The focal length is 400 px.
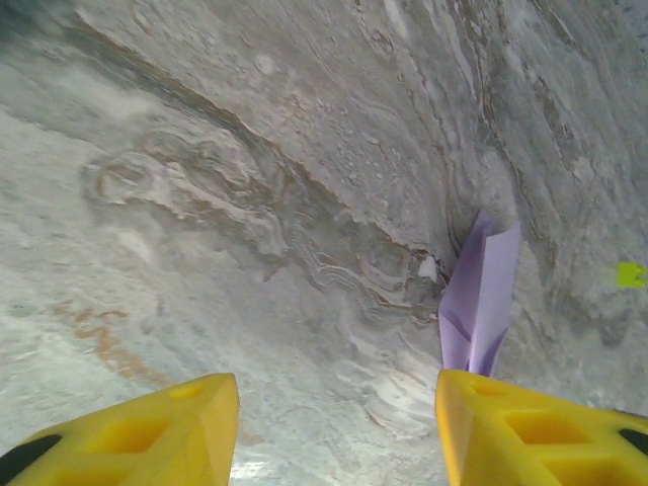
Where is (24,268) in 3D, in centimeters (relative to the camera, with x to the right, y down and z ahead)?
(-12.0, 1.0, 15.4)

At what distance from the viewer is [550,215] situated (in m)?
0.410

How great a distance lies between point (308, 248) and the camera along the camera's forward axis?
23.3cm

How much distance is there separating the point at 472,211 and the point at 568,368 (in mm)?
255

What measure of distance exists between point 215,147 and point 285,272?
77 millimetres

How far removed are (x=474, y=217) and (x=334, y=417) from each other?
19.5 cm

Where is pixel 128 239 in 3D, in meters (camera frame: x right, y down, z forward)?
(-0.090, -0.002, 0.176)

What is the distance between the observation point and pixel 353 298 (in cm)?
25.5

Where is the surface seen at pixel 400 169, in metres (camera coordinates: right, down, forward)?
(0.050, -0.052, 0.278)

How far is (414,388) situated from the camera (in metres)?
0.292

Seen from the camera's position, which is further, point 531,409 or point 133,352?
point 133,352

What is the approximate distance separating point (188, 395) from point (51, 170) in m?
0.130

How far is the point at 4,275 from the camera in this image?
15.1cm

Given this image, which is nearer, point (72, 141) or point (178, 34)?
point (72, 141)

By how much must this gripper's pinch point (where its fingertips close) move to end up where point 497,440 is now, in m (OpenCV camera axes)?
(0.025, -0.004, -0.032)

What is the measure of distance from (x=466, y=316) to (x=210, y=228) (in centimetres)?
19.7

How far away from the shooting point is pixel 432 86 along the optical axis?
296 mm

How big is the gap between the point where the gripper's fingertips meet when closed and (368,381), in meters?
0.182

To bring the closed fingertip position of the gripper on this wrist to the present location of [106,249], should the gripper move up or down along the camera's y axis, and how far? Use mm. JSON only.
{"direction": "up", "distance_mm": 32}

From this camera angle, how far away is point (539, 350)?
0.404 metres

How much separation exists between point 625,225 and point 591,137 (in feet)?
0.515

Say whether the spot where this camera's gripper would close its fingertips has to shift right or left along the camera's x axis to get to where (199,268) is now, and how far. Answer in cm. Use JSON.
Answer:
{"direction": "left", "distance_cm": 6.5}

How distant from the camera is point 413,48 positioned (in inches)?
11.12

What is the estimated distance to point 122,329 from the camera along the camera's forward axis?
0.176 meters

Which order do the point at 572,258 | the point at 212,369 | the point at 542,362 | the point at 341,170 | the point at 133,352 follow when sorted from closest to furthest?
the point at 133,352, the point at 212,369, the point at 341,170, the point at 542,362, the point at 572,258

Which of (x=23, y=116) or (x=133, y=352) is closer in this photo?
(x=23, y=116)

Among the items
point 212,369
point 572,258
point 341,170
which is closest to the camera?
point 212,369
